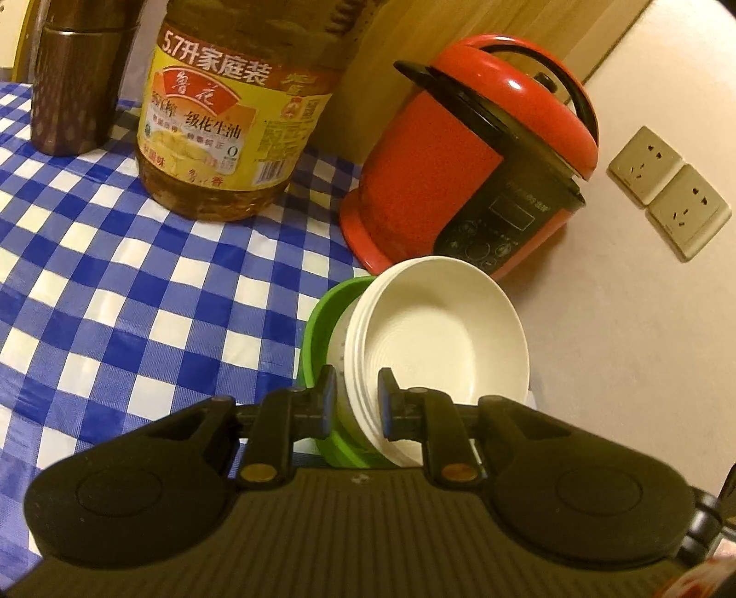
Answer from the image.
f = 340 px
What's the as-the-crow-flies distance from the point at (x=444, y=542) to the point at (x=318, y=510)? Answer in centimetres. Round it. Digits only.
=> 2
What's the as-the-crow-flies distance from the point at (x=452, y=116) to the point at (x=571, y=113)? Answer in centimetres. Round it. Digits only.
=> 11
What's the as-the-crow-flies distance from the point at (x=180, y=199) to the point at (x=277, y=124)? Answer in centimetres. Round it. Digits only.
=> 11
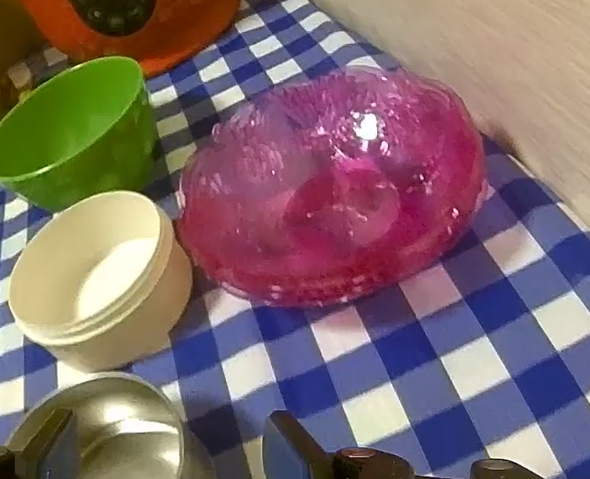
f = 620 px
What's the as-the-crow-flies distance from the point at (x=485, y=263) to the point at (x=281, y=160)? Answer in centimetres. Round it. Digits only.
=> 16
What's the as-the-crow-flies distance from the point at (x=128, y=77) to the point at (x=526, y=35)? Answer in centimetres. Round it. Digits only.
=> 32
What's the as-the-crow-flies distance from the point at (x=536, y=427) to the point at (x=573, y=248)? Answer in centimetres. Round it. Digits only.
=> 11
